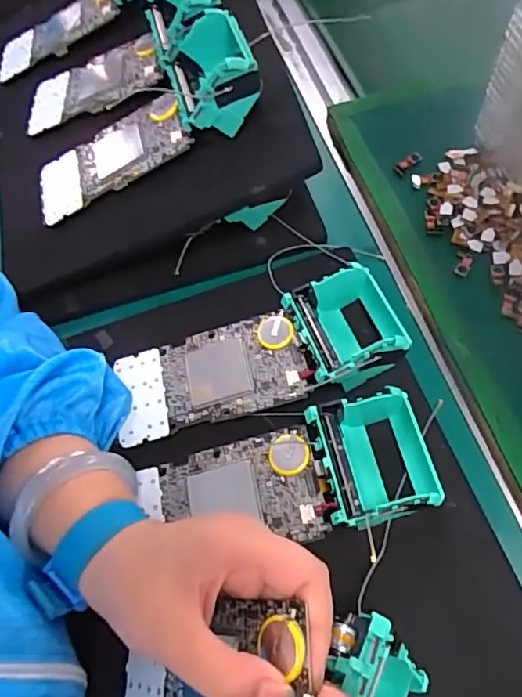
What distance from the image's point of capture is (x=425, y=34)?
0.578 m

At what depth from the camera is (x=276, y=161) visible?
35.1 centimetres

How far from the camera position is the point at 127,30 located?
44.7 centimetres

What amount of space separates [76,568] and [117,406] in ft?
0.360

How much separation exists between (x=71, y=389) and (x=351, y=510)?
0.558 feet

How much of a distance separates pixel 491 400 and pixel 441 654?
148mm

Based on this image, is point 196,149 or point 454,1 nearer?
point 196,149

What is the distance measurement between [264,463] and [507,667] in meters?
0.168

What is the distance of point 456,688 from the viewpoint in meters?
0.275

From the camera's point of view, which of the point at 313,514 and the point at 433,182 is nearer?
the point at 313,514

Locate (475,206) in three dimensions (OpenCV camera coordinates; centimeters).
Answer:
(15.5, -10.3, 37.4)

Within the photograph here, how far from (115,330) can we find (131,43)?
0.794 feet

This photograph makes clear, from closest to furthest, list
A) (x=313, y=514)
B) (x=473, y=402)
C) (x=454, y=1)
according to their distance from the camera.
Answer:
1. (x=313, y=514)
2. (x=473, y=402)
3. (x=454, y=1)

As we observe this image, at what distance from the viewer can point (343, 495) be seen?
282 millimetres

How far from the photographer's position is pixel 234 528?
23.2 centimetres

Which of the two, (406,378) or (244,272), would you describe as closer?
(406,378)

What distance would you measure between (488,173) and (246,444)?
0.272 metres

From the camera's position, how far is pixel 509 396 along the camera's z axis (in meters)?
0.325

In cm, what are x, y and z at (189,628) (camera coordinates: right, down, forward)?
(-2.8, 11.1, 21.2)

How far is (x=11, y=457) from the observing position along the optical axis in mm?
284

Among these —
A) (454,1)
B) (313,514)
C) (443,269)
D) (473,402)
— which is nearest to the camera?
(313,514)

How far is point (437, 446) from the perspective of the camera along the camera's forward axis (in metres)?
0.322

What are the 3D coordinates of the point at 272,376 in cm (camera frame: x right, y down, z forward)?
(0.8, 1.8, 33.8)
